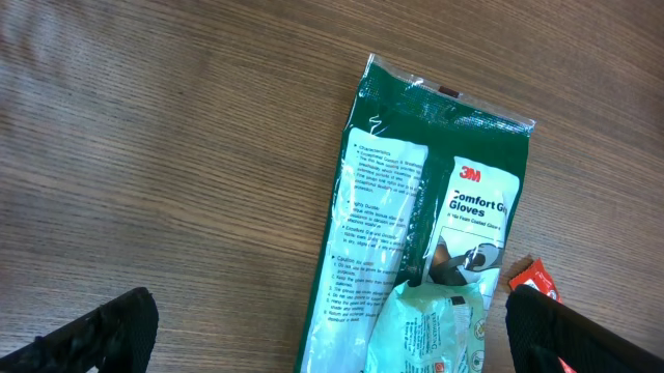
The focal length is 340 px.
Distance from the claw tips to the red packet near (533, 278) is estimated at 0.217 m.
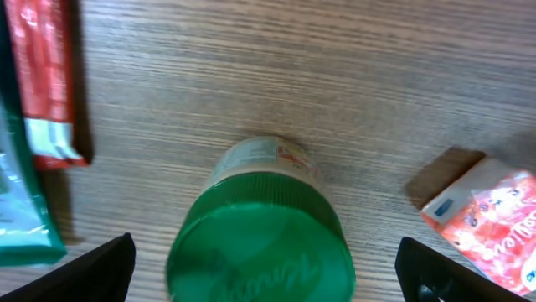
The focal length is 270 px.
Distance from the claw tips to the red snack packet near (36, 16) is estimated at 0.163 m.
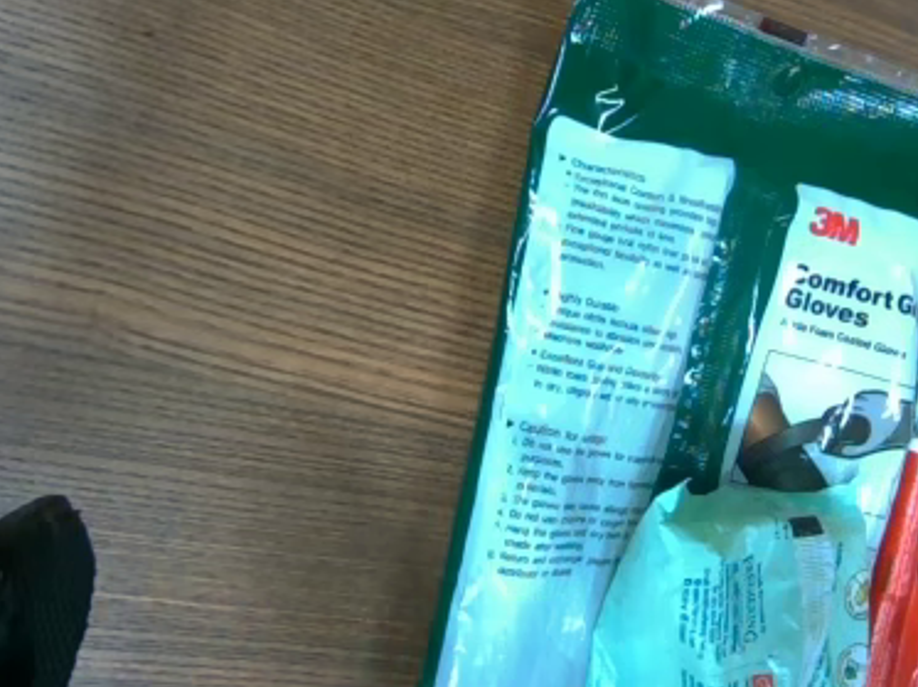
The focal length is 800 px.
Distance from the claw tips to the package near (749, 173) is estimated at 0.145 m.
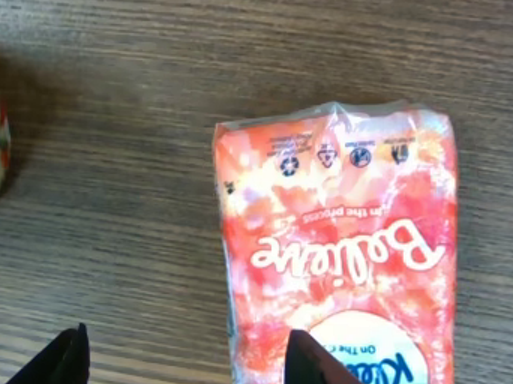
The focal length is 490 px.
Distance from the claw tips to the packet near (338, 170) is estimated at 0.052 m.
